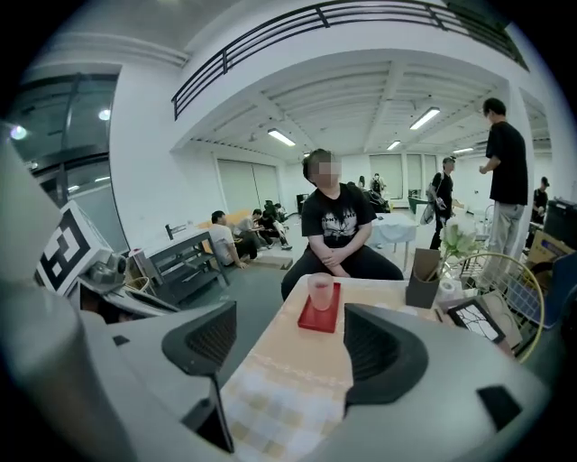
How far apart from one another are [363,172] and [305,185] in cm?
243.3

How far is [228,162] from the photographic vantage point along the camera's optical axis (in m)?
3.184

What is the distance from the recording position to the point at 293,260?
2475 millimetres

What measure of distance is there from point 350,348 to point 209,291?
1897 mm

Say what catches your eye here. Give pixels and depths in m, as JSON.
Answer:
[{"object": "cup", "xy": [320, 291], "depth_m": 0.355}]

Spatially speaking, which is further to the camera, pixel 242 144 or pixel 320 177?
pixel 242 144

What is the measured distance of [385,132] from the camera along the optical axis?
9.609 ft

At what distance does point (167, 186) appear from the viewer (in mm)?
1934

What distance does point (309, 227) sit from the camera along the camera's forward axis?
0.848 m

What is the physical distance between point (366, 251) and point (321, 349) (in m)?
0.678

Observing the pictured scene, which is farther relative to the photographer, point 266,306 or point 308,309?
point 266,306

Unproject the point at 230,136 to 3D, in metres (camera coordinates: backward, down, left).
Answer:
(-2.532, -2.174, 1.305)

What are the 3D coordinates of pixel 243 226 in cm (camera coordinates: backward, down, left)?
(-274.0, -16.2, 92.9)

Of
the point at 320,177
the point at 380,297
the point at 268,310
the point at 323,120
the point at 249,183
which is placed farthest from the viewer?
the point at 249,183

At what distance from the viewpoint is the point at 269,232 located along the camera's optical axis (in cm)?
315.0

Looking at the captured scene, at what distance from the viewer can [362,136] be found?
10.938 ft

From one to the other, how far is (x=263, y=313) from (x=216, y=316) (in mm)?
1314

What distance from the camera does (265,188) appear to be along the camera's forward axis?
4524mm
